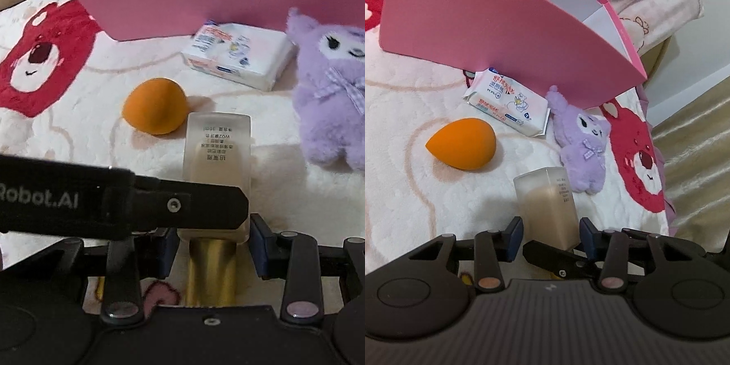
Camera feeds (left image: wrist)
The vector from the orange sponge at (154,106) to the gold cap at (212,272) has a length of 117 millimetres.
The distance from the camera to the purple plush at (351,89) is 146 millimetres.
Edge to edge, the orange sponge at (154,106) spans 41 millimetres.
Along the camera's viewing axis, the gold cap at (212,272) is 117 millimetres out.
